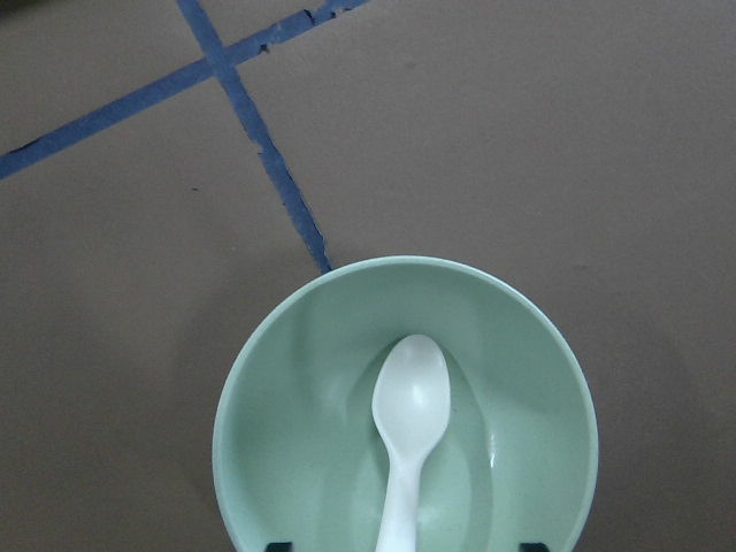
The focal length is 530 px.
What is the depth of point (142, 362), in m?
0.237
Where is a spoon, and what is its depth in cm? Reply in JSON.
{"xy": [411, 397], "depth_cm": 22.9}
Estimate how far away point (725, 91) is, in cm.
26.1
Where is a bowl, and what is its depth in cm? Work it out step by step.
Position in the image: (270, 390)
Edges: (219, 404), (592, 404)
Size in pixels = 592 − 219 = 373 px
Real size ≈ 13.5 cm
Distance = focal length × real size / size in pixels = 530 × 13.5 / 373 = 19.2 cm
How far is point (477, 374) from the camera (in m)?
0.232
